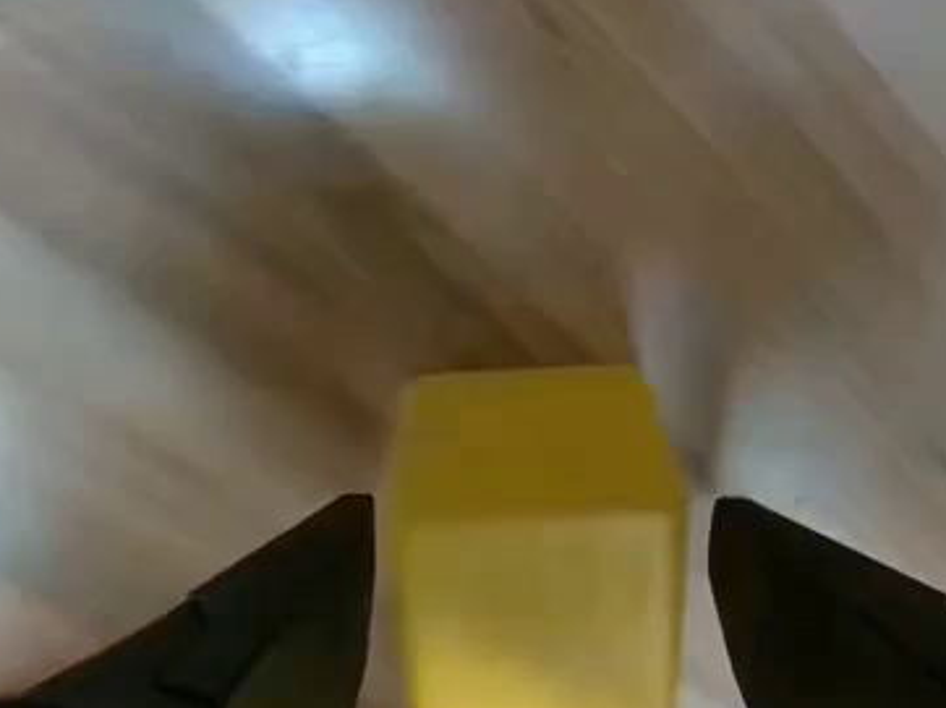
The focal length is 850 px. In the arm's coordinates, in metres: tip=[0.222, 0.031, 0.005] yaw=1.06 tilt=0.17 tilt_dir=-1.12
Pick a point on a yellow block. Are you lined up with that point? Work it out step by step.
Yellow block: at (534, 568)
Where the gripper would land: (546, 528)
Offset right in the image ≈ -0.001 m
Offset up in the image ≈ 0.008 m (measured parallel to the ground, though from here the point appears below the landing spot)
Image right, in the arm's axes = (cos(yaw), sin(yaw)) = (cos(1.06), sin(1.06)) = (0.489, 0.872)
Image up, in the arm's axes = (-sin(yaw), cos(yaw)) = (-0.872, 0.489)
Move = offset right × image right + offset up × image up = -0.001 × (0.489, 0.872) + 0.008 × (-0.872, 0.489) = (-0.007, 0.003) m
Target = tip + move = (0.222, 0.031) + (-0.007, 0.003) = (0.215, 0.034) m
Distance to move = √((-0.007)² + 0.003²) = 0.008 m
Lined up (within 0.02 m)? 0.008 < 0.02, so yes
